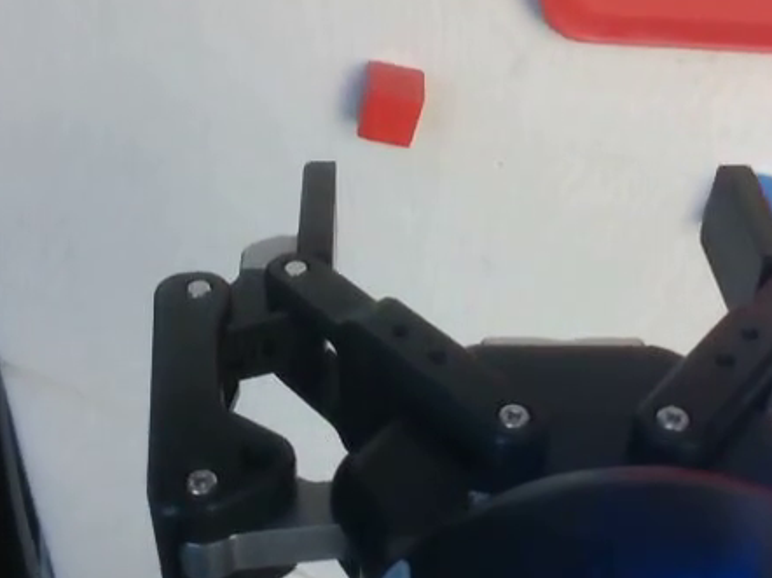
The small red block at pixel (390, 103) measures 0.030 metres across.
